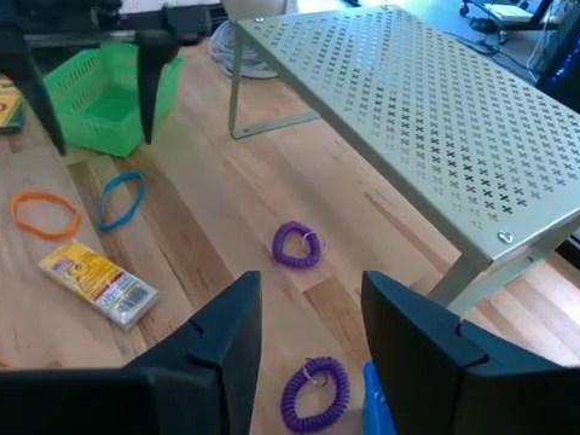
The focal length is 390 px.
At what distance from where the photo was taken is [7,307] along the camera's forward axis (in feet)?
0.973

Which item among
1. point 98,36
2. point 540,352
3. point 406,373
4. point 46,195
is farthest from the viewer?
point 46,195

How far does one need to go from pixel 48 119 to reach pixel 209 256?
0.548 ft

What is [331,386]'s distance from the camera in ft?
0.971

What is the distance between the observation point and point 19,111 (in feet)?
1.436

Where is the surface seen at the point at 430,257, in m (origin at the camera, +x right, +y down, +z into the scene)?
(0.141, 0.041, 0.395)

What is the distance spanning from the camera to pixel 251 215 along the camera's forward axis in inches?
15.65

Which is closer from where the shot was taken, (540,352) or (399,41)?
(540,352)

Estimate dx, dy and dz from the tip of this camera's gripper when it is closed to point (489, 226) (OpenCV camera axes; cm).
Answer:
(11.2, -1.3, 12.7)

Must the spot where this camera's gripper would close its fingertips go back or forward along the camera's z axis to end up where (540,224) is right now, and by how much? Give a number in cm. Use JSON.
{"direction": "forward", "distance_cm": 13.4}

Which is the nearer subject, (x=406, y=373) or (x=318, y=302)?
(x=406, y=373)

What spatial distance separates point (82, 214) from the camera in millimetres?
366

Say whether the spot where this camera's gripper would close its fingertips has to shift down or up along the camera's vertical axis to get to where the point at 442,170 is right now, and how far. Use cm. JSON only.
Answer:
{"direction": "up", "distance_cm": 5.0}

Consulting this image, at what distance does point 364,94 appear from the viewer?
12.49 inches

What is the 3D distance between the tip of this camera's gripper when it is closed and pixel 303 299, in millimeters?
239

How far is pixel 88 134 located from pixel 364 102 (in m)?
0.283

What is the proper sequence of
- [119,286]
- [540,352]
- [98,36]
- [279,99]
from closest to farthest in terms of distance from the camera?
[98,36], [119,286], [540,352], [279,99]

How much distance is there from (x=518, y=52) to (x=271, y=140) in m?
3.163

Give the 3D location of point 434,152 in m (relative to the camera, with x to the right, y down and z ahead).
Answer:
(0.102, -0.046, 0.279)

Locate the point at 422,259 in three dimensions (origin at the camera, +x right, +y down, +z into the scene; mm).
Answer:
(132, 42, 392)

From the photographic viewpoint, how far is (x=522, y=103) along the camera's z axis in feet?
1.136

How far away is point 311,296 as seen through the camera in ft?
1.134

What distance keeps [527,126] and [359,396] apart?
25.5 centimetres

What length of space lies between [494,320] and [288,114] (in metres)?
0.342

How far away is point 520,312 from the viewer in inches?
14.46

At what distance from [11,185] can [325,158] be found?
33.4cm
